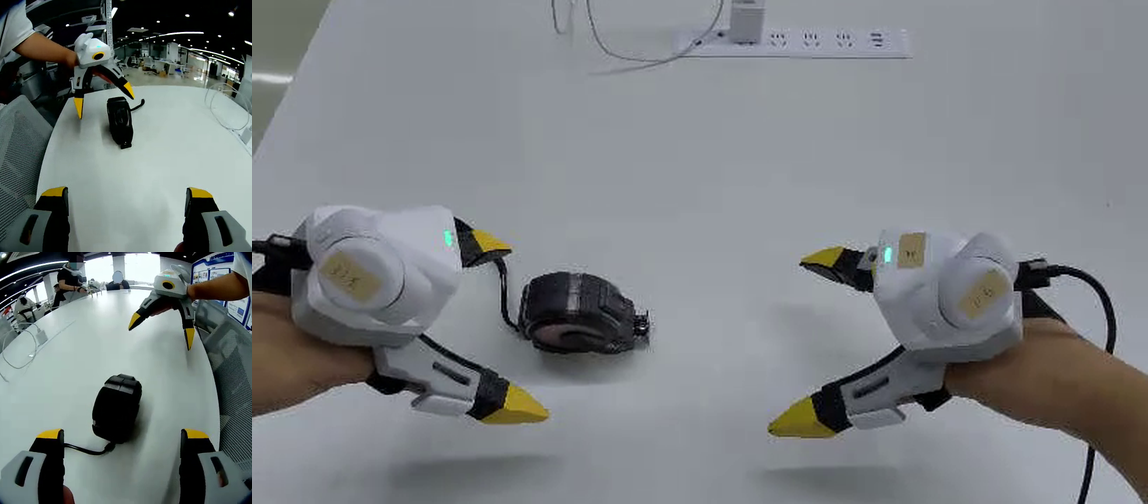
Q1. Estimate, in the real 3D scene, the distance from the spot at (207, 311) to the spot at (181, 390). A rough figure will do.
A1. Roughly 170 centimetres.

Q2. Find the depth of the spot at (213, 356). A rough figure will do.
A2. That's 28 centimetres.

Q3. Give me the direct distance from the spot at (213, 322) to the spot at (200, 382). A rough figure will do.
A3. About 169 centimetres.

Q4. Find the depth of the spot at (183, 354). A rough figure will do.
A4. 28 centimetres.

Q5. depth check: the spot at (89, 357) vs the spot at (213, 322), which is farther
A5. It's the spot at (213, 322).

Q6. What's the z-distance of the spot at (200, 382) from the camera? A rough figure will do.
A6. I'd say 22 centimetres.

